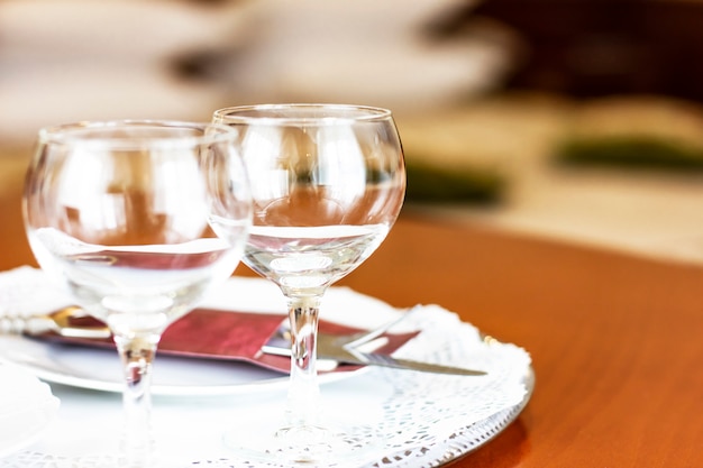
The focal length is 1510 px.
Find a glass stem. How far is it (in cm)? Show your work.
Location: (303, 361)
Opposite edges: (302, 425), (306, 296)
Apparent size = √((306 − 302)² + (425 − 296)²) = 129 px
Actual size ≈ 5.4 cm
Distance from the camera = focal length × actual size / apparent size = 1510 × 5.4 / 129 = 63.2 cm
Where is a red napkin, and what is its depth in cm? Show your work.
Location: (229, 336)
Opposite edges: (40, 336), (408, 339)
Apparent size = √((408 − 40)² + (339 − 336)²) = 368 px
Actual size ≈ 16.8 cm
Distance from the camera = focal length × actual size / apparent size = 1510 × 16.8 / 368 = 68.9 cm
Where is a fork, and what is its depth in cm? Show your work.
Location: (331, 339)
Opposite edges: (262, 347), (420, 308)
Apparent size = √((420 − 262)² + (347 − 308)²) = 163 px
Actual size ≈ 7.6 cm
Distance from the camera = focal length × actual size / apparent size = 1510 × 7.6 / 163 = 70.4 cm
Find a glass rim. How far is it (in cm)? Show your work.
Location: (135, 141)
Opposite edges: (38, 132), (234, 132)
Apparent size = 234 − 38 = 196 px
Actual size ≈ 7.1 cm
Distance from the camera = focal length × actual size / apparent size = 1510 × 7.1 / 196 = 54.7 cm
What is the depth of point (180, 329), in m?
0.702
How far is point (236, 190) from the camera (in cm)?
55.2
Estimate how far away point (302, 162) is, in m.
0.606
